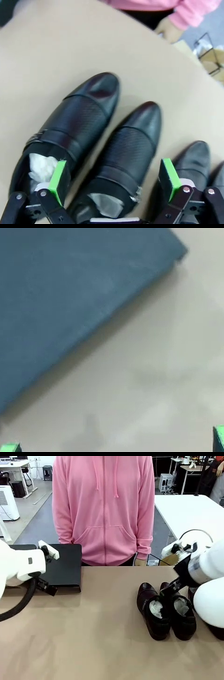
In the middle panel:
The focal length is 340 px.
How much farther from the camera is the spot at <166, 440> than the spot at <79, 235>, in mm? Answer: Something like 37 millimetres.
How much farther from the camera is the spot at <92, 415> than the spot at <109, 229>, in mm? Answer: Something like 56 millimetres.
How much farther from the camera is the spot at <187, 347> than the spot at <59, 331>, in mm? Answer: Something like 42 millimetres.
Depth to the stand at <9, 257>, please. (Unit: mm) Answer: I'd estimate 247 millimetres.
